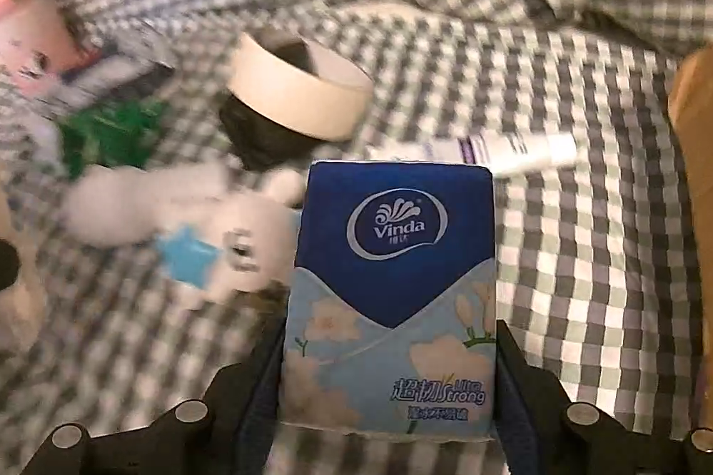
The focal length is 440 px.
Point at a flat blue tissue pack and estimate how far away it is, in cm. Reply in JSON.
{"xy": [390, 292], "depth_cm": 10.4}
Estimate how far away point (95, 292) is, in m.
0.204
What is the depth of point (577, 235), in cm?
20.9
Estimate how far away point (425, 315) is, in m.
0.101
